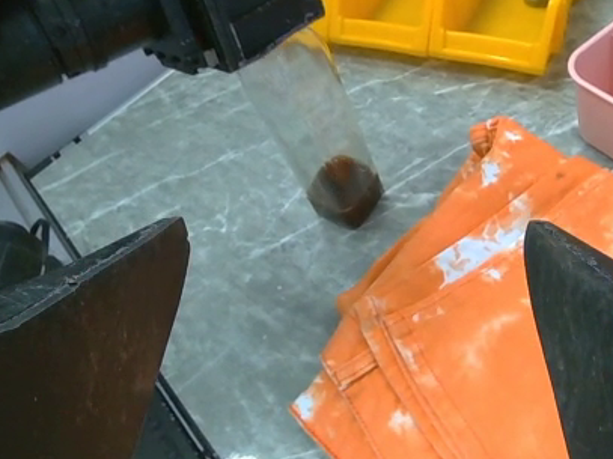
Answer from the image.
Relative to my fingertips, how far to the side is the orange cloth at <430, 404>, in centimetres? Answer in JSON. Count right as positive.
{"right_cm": 4.3}
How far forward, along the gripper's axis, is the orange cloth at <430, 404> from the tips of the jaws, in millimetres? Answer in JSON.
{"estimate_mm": 46}
